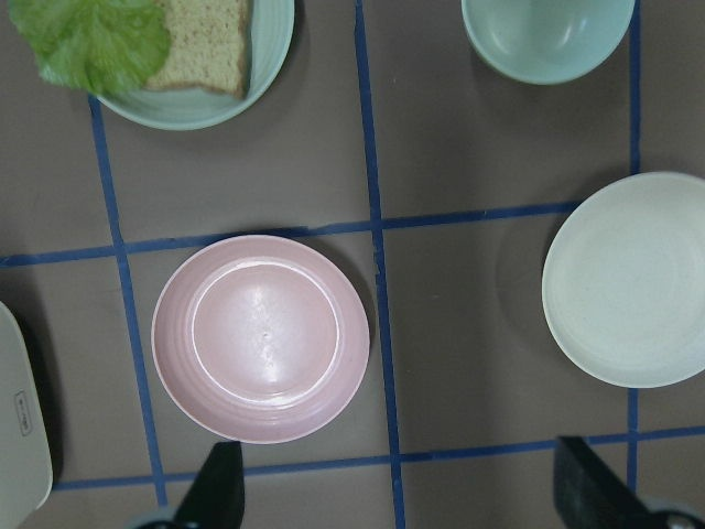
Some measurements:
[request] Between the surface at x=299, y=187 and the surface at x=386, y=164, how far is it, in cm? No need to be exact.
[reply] 8 centimetres
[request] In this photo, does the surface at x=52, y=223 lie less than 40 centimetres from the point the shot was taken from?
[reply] no
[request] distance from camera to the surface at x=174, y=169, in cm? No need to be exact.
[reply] 47 centimetres
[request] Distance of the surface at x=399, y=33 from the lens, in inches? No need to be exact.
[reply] 18 inches
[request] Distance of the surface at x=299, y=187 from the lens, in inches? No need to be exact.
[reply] 19 inches
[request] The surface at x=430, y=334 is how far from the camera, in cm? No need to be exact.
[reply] 50 centimetres
